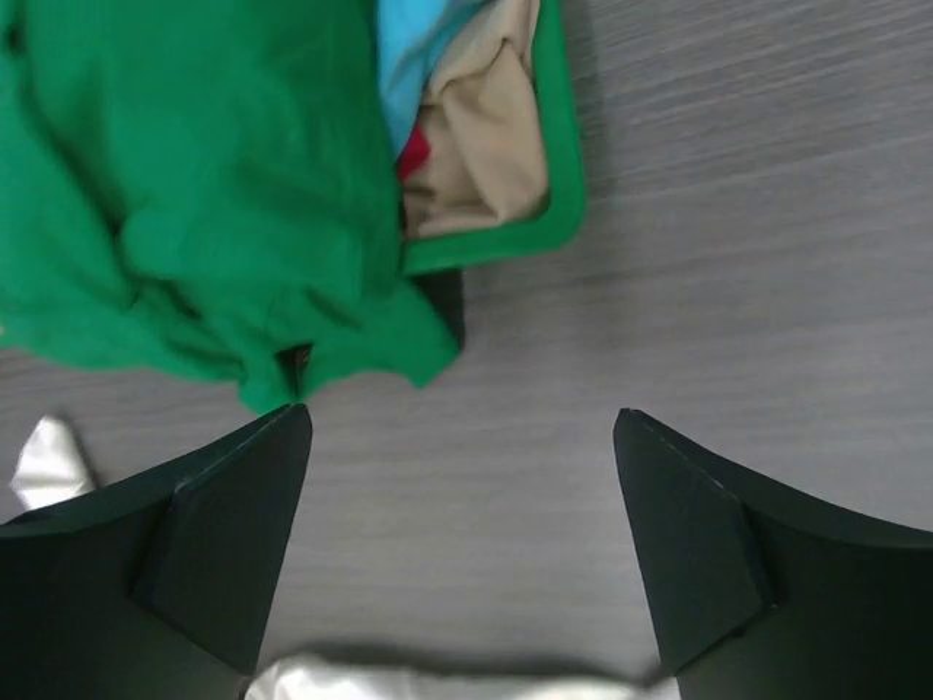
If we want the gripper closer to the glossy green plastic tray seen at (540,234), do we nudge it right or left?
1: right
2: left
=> 1
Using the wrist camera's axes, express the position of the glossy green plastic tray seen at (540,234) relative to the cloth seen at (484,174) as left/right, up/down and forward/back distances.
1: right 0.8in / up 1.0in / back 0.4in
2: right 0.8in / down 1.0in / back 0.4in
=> 2
